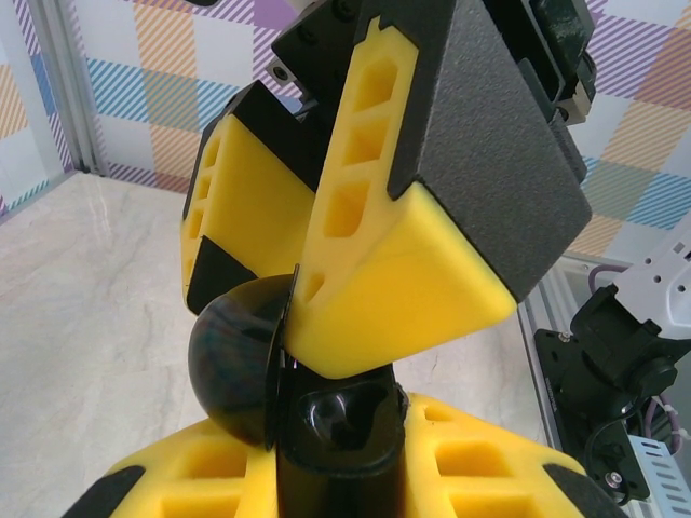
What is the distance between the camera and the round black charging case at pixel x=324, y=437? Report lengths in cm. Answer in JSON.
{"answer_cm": 6.6}
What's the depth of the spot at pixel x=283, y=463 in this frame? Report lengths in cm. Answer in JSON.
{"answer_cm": 6.6}
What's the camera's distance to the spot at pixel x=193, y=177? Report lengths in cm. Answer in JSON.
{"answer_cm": 14.4}
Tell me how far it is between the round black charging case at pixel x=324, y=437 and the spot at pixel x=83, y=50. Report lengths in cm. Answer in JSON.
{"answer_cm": 78.1}
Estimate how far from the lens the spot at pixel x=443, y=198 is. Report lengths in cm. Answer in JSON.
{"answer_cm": 6.1}
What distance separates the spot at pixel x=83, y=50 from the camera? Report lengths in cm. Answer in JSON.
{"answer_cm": 64.4}
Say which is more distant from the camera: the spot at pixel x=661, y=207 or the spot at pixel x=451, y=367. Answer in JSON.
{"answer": "spot at pixel x=661, y=207"}
